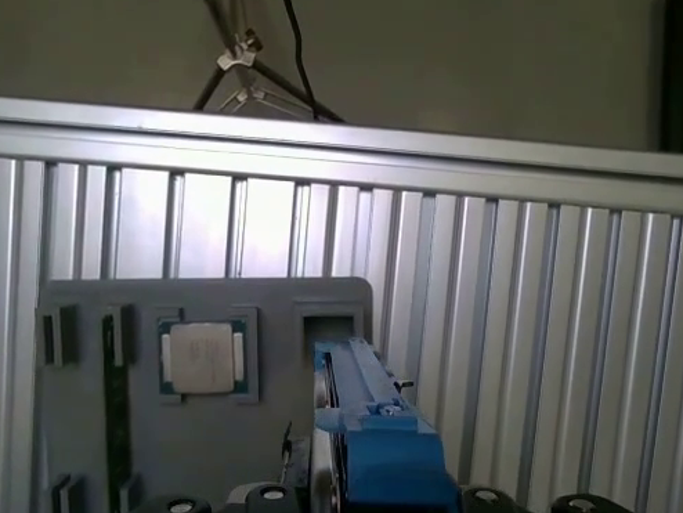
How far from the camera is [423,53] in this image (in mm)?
1192

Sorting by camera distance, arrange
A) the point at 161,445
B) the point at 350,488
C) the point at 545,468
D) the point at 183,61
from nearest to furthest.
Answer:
the point at 350,488 → the point at 161,445 → the point at 545,468 → the point at 183,61

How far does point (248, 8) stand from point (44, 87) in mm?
456

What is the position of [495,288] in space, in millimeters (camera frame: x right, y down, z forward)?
(98, 21, 354)

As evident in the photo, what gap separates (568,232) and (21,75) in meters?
1.180

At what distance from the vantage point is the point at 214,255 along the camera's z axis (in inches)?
13.36

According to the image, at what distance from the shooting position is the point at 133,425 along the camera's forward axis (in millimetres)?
327

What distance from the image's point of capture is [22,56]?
3.711ft

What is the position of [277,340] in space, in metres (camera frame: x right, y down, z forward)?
(-0.040, 0.052, 0.333)

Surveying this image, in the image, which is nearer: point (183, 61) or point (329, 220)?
point (329, 220)

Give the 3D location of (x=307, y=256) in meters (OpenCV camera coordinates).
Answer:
(-0.022, 0.000, 0.345)

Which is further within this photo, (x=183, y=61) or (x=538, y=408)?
(x=183, y=61)

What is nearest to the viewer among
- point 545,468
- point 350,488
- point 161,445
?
point 350,488

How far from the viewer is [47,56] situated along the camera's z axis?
1134 millimetres

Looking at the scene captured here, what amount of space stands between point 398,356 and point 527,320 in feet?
0.283

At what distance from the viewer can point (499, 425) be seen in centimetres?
35.1

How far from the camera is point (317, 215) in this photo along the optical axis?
346 mm

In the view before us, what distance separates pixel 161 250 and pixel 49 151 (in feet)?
0.303

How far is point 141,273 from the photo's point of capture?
0.334m

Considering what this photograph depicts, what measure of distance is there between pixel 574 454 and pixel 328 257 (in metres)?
0.205

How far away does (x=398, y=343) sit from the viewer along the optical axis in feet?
1.140

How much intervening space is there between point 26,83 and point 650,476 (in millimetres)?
1262

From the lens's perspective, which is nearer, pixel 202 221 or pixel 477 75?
pixel 202 221
